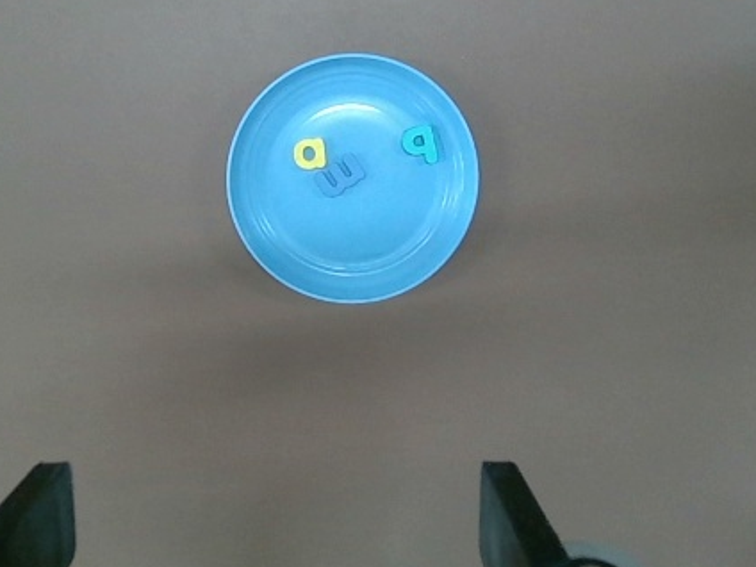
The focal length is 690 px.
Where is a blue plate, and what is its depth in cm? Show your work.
Location: (355, 168)
Opposite edges: (352, 54), (352, 302)
Size in the image = 302 − 54 = 248 px
Real size ≈ 19.7 cm
Depth = focal length × real size / size in the image = 690 × 19.7 / 248 = 54.8 cm
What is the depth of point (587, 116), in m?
0.561
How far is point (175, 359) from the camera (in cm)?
59.0
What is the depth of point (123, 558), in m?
0.622
